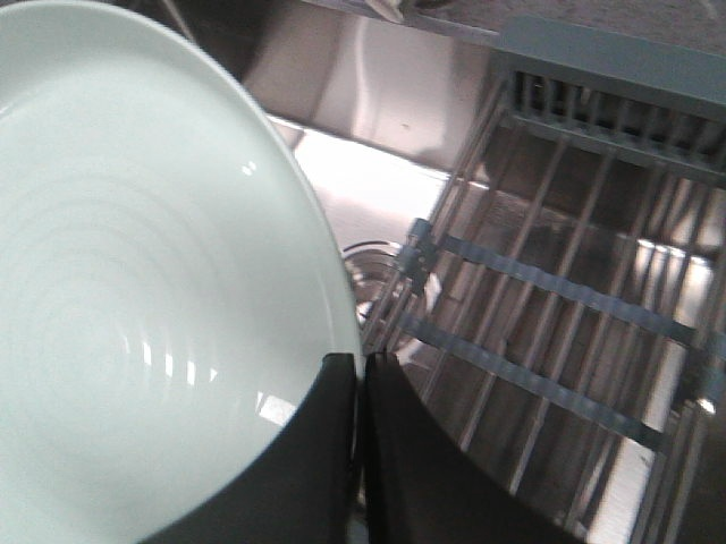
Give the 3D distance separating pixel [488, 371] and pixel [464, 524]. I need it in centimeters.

33.6

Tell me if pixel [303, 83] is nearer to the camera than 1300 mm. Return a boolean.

True

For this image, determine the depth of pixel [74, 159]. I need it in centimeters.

16.9

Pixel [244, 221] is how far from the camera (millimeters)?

153

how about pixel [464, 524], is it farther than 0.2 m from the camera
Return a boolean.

False

